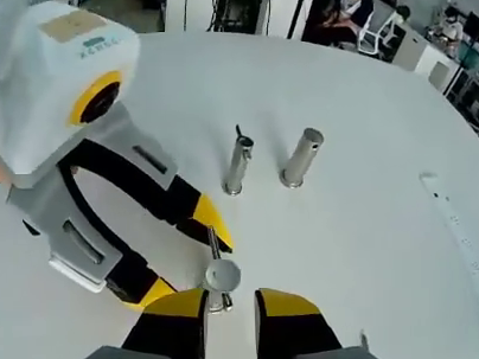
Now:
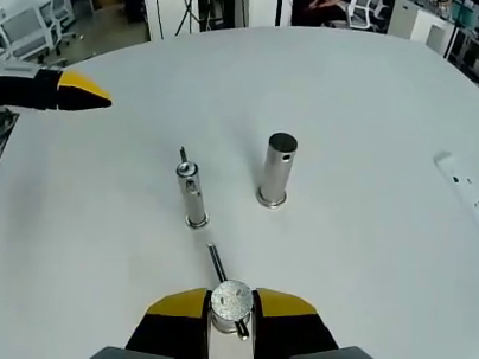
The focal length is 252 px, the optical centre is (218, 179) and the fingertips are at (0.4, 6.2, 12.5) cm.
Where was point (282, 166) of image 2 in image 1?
[309, 154]
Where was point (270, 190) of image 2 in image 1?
[293, 172]
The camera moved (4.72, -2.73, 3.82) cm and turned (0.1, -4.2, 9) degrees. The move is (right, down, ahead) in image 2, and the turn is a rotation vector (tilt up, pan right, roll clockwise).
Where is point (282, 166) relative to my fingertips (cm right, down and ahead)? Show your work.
In image 1: (309, 154)
Lens distortion: too large to triangulate
Estimated depth ≈ 16.9 cm
Right of the camera = (x - centre x) · depth / focal length = (282 - 218) · 16.9 / 252 = 4.3 cm
Down from the camera = (y - centre y) · depth / focal length = (166 - 179) · 16.9 / 252 = -0.9 cm
From the fingertips = (right, down, depth) - fingertips = (4.3, -0.9, 16.9) - (0.4, 6.2, 12.5) = (3.9, -7.1, 4.4) cm
Is that point where the fingertips would close? no
